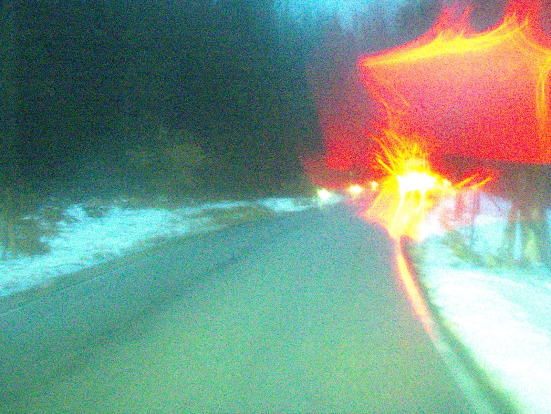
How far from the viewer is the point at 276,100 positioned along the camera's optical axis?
70.5 metres

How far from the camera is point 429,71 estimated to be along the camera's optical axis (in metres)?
24.2

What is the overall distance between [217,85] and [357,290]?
62.4 m

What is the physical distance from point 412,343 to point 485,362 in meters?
0.95

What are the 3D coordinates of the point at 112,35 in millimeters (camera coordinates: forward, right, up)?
(69019, -9492, 9920)

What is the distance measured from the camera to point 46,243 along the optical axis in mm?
27720

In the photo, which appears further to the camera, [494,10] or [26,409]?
[494,10]

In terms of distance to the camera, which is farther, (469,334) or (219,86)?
(219,86)

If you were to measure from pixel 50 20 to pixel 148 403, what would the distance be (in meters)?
67.8

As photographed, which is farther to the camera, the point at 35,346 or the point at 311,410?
the point at 35,346

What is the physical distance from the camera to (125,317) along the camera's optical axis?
1391 cm

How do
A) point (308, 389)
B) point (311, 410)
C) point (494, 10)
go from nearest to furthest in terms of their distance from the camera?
point (311, 410)
point (308, 389)
point (494, 10)

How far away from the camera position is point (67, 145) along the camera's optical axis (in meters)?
69.1

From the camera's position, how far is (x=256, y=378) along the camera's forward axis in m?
9.33

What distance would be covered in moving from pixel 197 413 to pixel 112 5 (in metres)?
64.9

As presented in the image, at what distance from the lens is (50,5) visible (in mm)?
73196

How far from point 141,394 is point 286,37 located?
6367 cm

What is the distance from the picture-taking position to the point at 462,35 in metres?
23.4

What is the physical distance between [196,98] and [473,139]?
2056 inches

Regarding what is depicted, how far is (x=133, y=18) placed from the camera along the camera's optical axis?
230 feet

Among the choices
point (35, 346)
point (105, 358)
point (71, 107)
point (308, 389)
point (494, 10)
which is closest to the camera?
point (308, 389)

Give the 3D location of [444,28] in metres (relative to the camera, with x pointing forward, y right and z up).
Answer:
(25.08, 3.60, 3.78)

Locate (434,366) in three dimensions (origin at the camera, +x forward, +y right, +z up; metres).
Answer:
(9.89, 1.34, -1.33)
